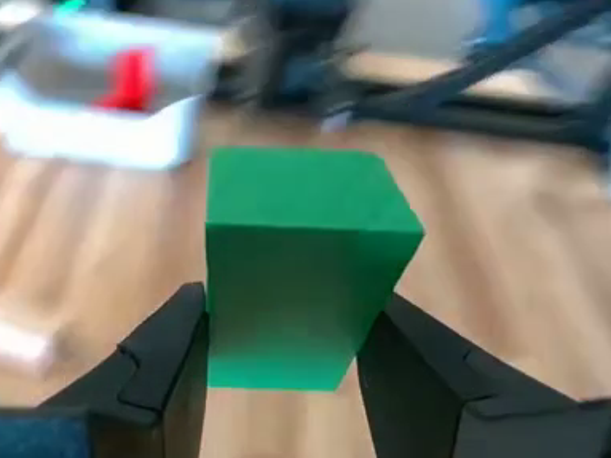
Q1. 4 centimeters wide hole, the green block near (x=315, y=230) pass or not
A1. Yes

